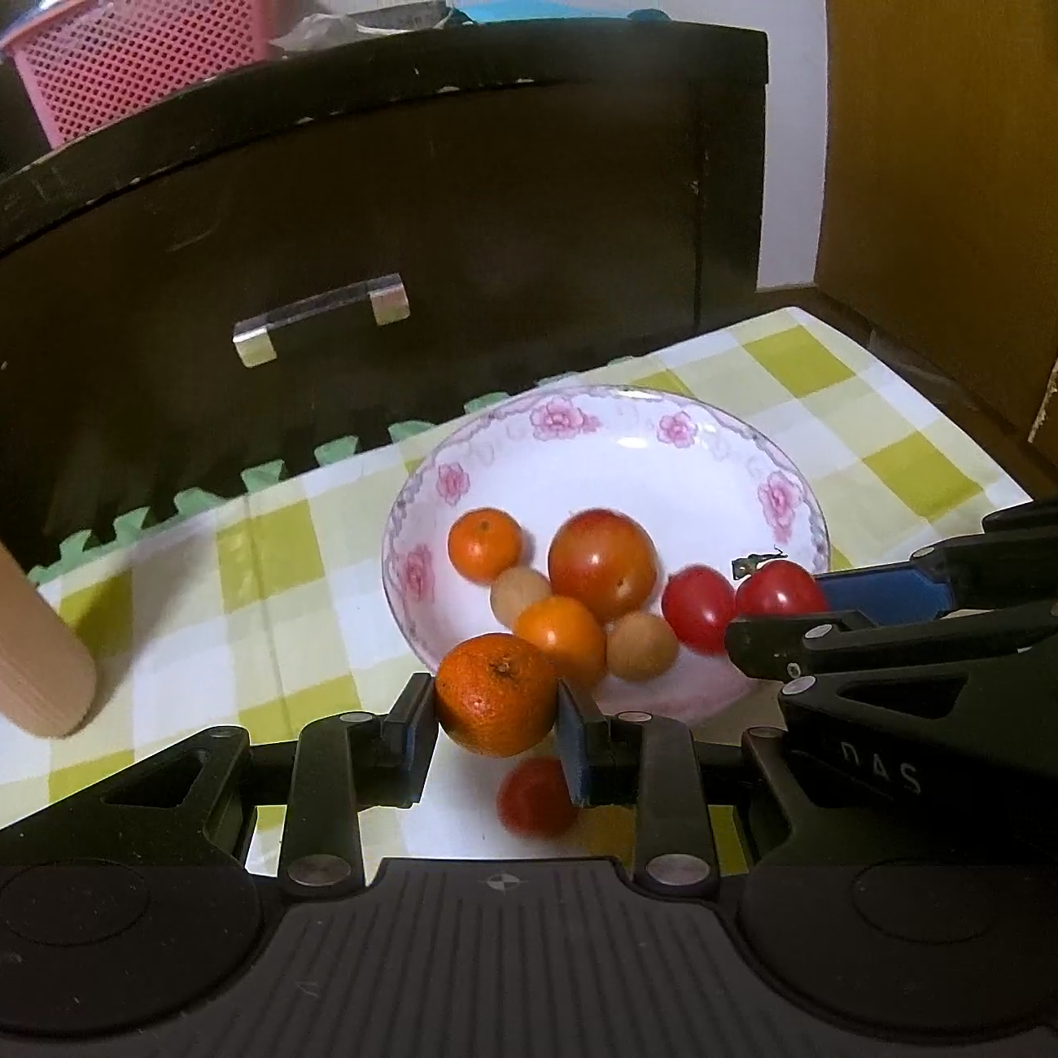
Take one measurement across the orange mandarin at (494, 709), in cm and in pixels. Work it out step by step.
Physical size ≈ 3.1 cm
Opposite edges: (492, 757), (498, 633)
Size in pixels = √((498 - 492)² + (757 - 633)²) = 124 px
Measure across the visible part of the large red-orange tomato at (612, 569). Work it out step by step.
Physical size ≈ 4.4 cm
Opposite edges: (557, 532), (652, 595)
Size in pixels = √((652 - 557)² + (595 - 532)²) = 114 px
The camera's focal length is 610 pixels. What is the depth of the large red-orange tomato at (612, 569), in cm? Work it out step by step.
Depth = focal length · physical size / size in pixels = 610 · 4.4 / 114 = 23.5 cm
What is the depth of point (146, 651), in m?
0.265
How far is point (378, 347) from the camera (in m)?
0.320
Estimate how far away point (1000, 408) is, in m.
0.560
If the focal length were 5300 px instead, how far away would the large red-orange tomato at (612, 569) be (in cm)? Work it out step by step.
Depth = focal length · physical size / size in pixels = 5300 · 4.4 / 114 = 204.6 cm
